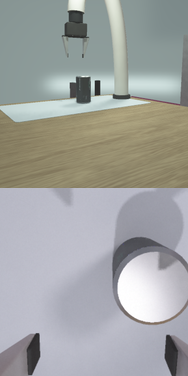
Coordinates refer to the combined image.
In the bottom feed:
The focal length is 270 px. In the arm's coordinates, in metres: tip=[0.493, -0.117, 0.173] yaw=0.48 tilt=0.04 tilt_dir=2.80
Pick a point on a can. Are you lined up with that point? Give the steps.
Can: pixel (150, 281)
Spot straight below the gripper: (108, 272)
Offset right in the image ≈ 0.035 m
Offset up in the image ≈ 0.017 m (measured parallel to the ground, though from here the point appears below the landing spot)
Image right, in the arm's axes = (cos(yaw), sin(yaw)) = (cos(0.48), sin(0.48)) = (0.887, 0.462)
Image up, in the arm's axes = (-sin(yaw), cos(yaw)) = (-0.462, 0.887)
Move = offset right * image right + offset up * image up = 0.035 * (0.887, 0.462) + 0.017 * (-0.462, 0.887) = (0.023, 0.031) m
New position = tip + move = (0.493, -0.117) + (0.023, 0.031) = (0.516, -0.086) m
Distance to move = sqrt(0.023^2 + 0.031^2) = 0.039 m
Lined up (within 0.02 m)? 0.039 >= 0.02, so no
